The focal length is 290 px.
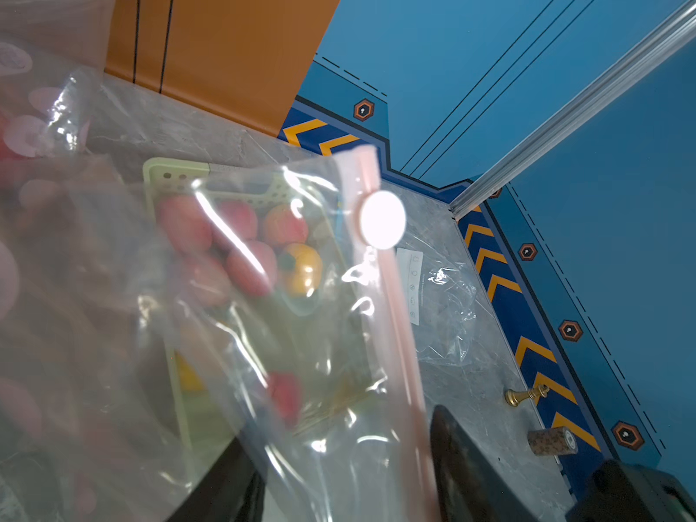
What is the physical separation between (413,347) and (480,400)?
1.816 feet

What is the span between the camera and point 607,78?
623 millimetres

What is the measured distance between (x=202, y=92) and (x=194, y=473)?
518 mm

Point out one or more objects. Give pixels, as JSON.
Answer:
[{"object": "white slider", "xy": [382, 219]}]

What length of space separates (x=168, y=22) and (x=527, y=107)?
718 millimetres

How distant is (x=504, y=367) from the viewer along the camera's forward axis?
632mm

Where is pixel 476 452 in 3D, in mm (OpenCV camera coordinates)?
(32, 45, 74)

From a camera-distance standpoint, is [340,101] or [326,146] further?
[326,146]

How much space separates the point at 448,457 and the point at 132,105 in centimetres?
54.5

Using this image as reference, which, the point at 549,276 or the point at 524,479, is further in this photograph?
the point at 549,276

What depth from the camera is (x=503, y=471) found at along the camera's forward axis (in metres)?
0.488

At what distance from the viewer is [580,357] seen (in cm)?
63.8

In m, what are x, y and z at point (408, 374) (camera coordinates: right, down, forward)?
(0.017, 0.029, 0.080)

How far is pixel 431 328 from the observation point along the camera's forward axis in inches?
21.86

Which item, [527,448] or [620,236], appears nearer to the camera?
[527,448]

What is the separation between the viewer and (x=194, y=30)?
425 mm

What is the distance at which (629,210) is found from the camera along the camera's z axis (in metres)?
0.594

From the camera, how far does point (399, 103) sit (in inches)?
23.39
